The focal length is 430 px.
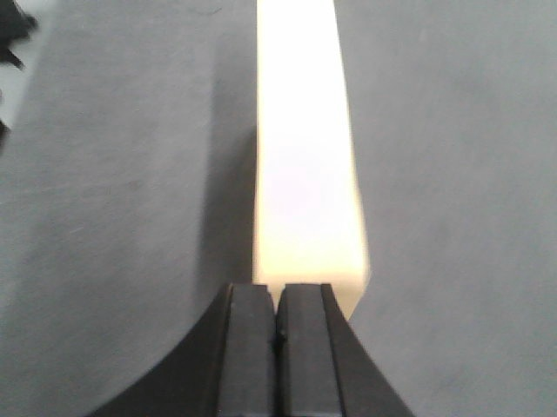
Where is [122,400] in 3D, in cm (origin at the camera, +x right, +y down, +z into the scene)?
(-2.3, 3.3, 6.9)

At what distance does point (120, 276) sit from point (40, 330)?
6.4 cm

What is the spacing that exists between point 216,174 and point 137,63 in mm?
162

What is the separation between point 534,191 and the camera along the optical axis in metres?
0.41

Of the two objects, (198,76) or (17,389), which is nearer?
(17,389)

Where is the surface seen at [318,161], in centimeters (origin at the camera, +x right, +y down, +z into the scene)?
(2.6, -1.6, 23.0)

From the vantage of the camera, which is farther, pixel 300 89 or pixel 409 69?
pixel 409 69

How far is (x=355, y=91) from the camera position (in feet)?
1.51

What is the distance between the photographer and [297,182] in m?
0.22

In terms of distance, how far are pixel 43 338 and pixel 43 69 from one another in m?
0.27

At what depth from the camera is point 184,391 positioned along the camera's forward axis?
0.07 m

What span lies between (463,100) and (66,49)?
1.394 ft

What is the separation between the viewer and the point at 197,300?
32.9 centimetres

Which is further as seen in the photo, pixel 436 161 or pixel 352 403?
pixel 436 161

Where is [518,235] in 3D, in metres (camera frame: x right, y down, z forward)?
(0.219, 0.040, 0.383)

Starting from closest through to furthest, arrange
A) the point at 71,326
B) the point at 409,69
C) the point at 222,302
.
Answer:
the point at 222,302 → the point at 71,326 → the point at 409,69

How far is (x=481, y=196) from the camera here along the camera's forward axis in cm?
40.2

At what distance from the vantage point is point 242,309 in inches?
3.83

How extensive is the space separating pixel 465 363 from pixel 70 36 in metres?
0.48

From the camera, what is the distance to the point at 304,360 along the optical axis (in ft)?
0.27

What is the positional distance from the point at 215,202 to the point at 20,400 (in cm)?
19.5

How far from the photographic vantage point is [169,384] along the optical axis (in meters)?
0.07

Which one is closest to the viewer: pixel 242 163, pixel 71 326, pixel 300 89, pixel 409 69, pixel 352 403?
pixel 352 403
